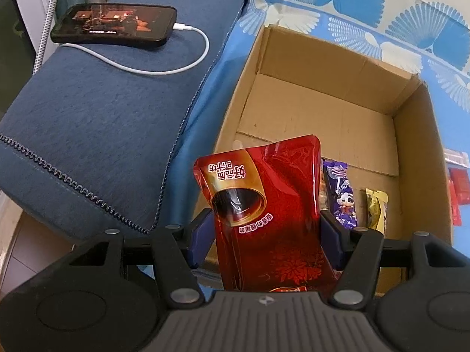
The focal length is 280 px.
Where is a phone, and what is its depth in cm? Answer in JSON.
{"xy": [113, 25], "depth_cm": 27.0}
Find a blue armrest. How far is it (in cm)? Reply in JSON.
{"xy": [100, 122], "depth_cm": 23.0}
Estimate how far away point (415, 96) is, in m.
0.412
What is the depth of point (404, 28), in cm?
61.0
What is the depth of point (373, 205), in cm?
35.1
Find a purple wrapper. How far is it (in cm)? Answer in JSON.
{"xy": [341, 195], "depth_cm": 34.4}
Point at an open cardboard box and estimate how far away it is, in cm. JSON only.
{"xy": [336, 107], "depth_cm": 45.9}
